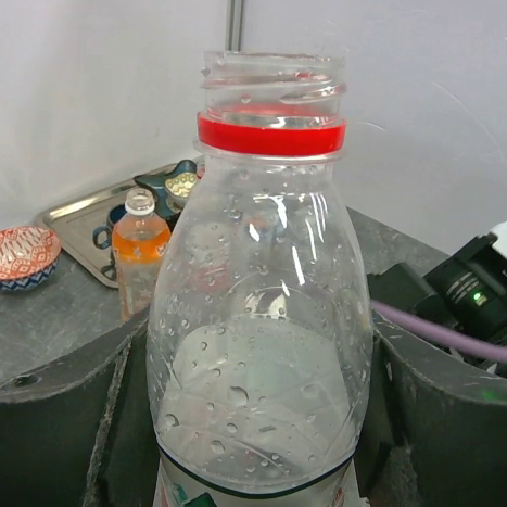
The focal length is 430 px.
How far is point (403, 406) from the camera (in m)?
0.089
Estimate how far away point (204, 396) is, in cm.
8.8
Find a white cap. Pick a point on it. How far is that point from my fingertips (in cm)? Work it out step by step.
Where the fingertips would meet: at (259, 301), depth ≈ 14.9 cm
White cap: at (140, 203), depth ≈ 45.2 cm
Forward = object depth - fingertip depth = 45.2 - 14.9 = 30.3 cm
Right of the fingertips ≈ -12.9 cm
Down from the fingertips ≈ -6.6 cm
Straight-line distance = √(forward² + right² + down²) = √(30.3² + (-12.9)² + (-6.6)²) = 33.6 cm
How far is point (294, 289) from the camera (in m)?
0.090
